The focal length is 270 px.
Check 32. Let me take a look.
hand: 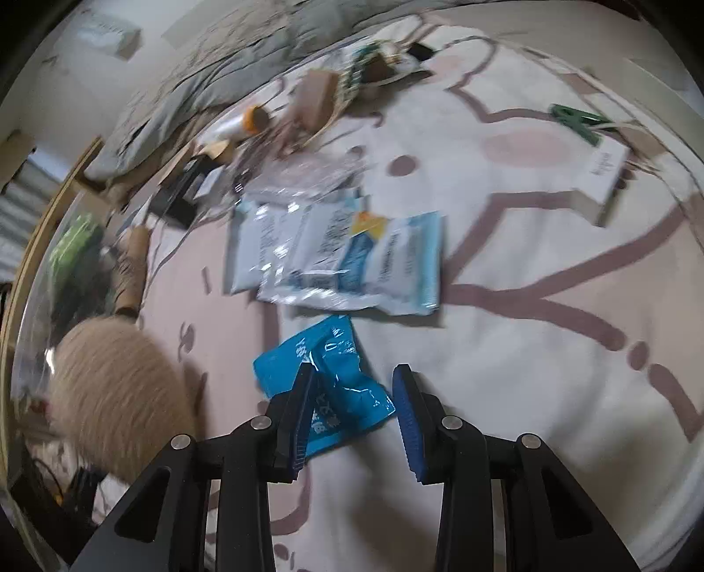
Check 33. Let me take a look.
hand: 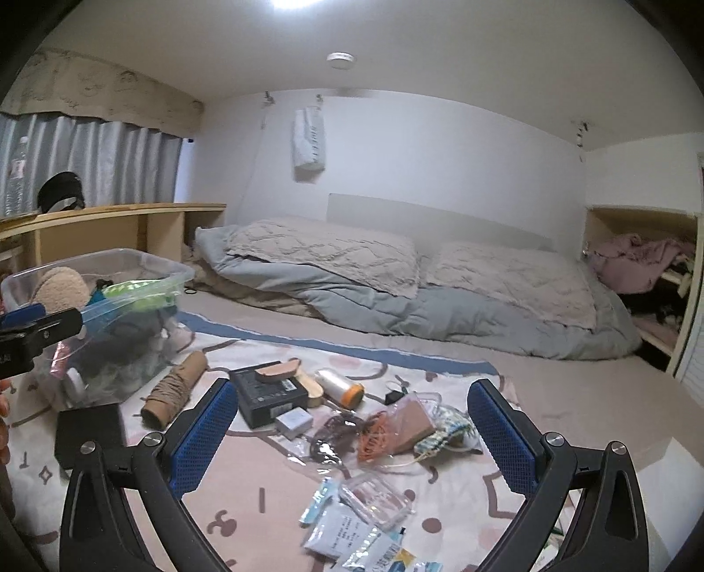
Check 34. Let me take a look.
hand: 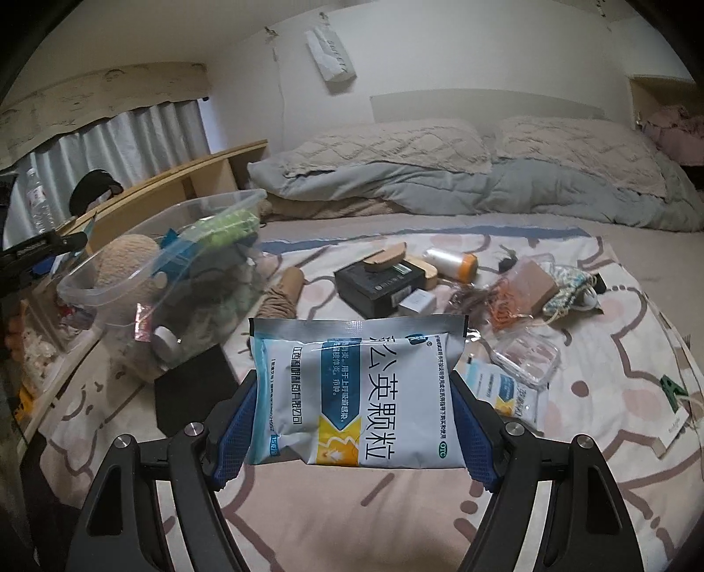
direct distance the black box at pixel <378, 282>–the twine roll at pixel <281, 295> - 15 centimeters
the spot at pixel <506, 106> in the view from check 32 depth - 15 centimeters
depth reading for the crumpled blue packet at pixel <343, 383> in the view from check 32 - 13 centimeters
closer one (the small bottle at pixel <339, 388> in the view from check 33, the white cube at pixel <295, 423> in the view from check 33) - The white cube
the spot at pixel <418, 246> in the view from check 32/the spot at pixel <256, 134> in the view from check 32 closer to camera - The spot at pixel <418, 246> in the view from check 32
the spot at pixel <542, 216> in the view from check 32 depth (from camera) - 12 centimeters
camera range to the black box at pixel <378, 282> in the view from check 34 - 37 centimeters
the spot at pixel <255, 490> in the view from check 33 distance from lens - 24 centimeters
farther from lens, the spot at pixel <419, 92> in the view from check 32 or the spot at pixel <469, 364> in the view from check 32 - The spot at pixel <419, 92> in the view from check 32
